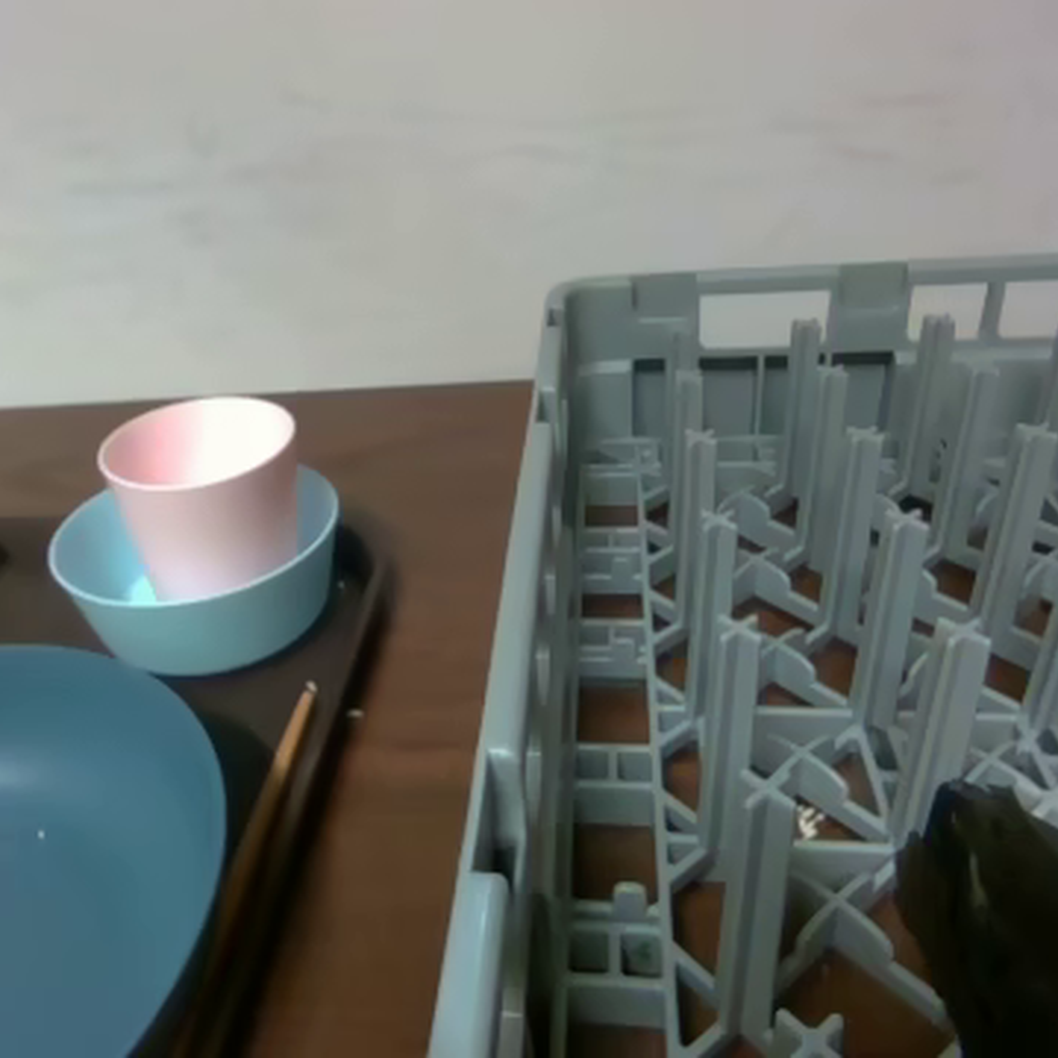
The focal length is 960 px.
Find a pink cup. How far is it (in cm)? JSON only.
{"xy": [207, 489], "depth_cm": 33.9}
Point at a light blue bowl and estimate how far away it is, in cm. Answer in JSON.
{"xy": [198, 636], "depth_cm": 36.0}
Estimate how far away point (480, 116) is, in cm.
53.8
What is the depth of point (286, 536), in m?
0.372
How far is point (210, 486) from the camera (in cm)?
33.9
